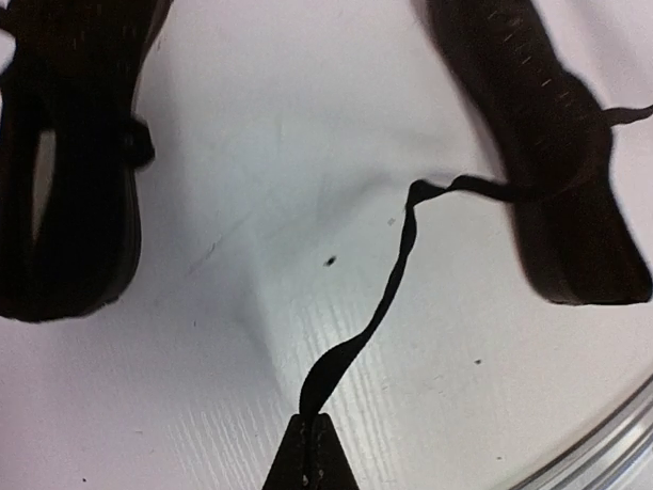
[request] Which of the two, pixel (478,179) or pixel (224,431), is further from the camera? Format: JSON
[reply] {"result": "pixel (478,179)"}
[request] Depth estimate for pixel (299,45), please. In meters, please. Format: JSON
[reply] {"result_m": 0.182}
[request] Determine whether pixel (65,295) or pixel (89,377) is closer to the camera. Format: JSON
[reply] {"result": "pixel (65,295)"}
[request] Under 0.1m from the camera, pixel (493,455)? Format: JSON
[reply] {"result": false}
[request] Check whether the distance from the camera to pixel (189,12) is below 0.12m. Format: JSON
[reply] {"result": false}
